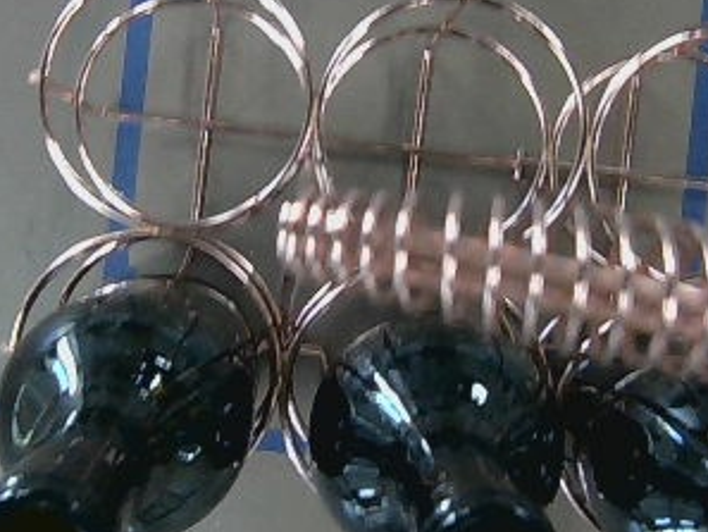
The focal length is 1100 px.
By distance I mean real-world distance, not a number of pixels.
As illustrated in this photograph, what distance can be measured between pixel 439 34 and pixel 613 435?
8.28 inches

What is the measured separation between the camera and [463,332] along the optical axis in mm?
310

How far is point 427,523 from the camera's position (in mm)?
219

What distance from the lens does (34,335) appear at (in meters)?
0.304

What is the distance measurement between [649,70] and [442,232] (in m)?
0.340

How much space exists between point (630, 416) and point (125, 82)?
260mm

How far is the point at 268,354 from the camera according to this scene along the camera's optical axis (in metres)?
0.360

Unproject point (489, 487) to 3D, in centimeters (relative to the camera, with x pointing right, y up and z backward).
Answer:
(2.7, -4.4, -22.0)

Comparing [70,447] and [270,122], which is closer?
[70,447]

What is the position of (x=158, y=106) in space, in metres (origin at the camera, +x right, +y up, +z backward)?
(-0.082, 0.067, -0.458)

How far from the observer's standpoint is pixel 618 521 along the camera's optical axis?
0.303m

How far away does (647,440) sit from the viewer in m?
0.290

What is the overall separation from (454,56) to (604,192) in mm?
85

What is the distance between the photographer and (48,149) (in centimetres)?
45.6

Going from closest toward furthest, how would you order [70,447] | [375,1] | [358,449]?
[70,447] → [358,449] → [375,1]

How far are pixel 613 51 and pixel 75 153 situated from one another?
229mm

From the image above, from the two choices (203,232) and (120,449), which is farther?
(203,232)

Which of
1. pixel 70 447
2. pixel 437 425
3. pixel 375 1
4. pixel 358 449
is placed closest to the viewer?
pixel 70 447

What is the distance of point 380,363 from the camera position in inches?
12.01

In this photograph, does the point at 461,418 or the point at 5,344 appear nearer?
the point at 461,418

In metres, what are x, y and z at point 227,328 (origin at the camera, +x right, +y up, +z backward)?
(-0.037, -0.018, -0.320)

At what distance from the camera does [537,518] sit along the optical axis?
212 millimetres

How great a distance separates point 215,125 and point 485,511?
277 mm
